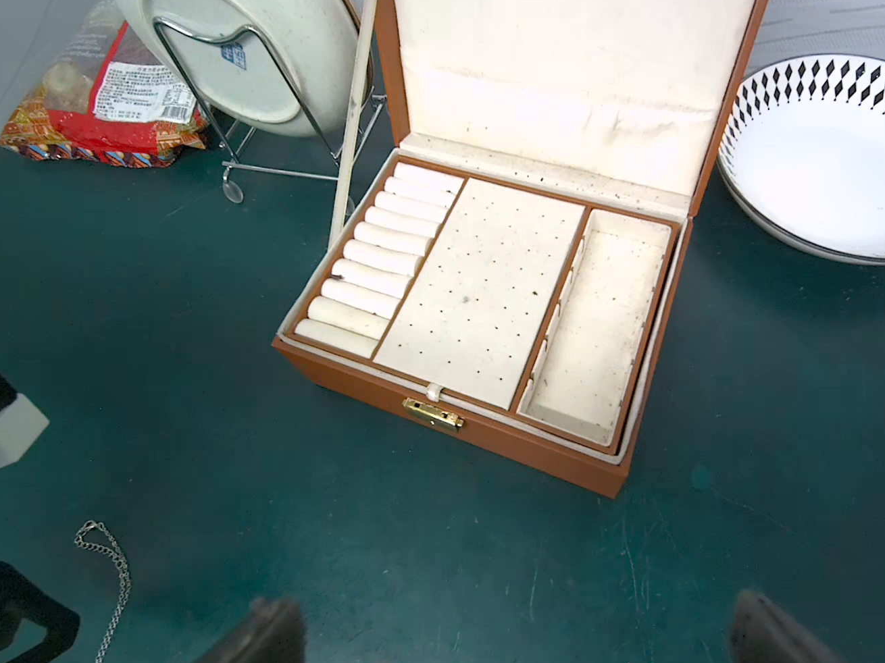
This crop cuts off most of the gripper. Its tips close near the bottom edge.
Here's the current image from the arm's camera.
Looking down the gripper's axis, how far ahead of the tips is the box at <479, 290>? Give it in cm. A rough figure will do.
23 centimetres
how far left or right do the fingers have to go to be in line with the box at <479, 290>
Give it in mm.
left: 21 millimetres
